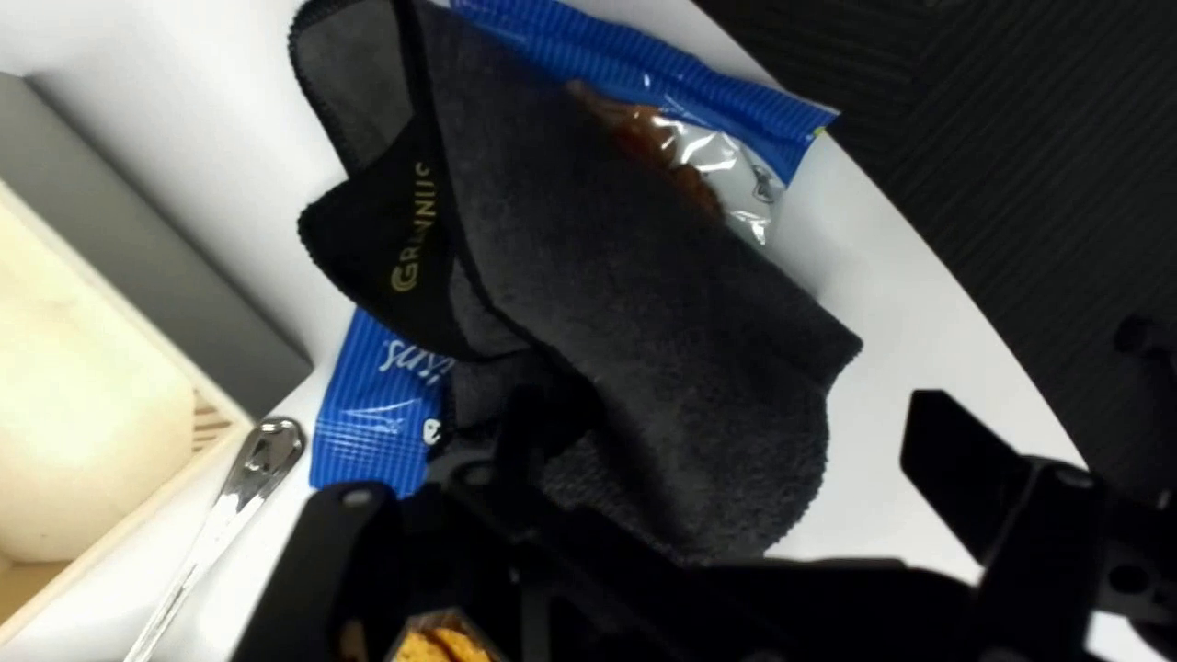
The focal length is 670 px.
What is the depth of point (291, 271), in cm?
24.1
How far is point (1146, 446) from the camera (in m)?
1.251
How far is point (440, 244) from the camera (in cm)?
22.2
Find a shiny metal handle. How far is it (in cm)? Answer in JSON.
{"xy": [271, 449], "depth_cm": 24.9}
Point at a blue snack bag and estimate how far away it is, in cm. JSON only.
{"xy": [378, 426], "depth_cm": 23.7}
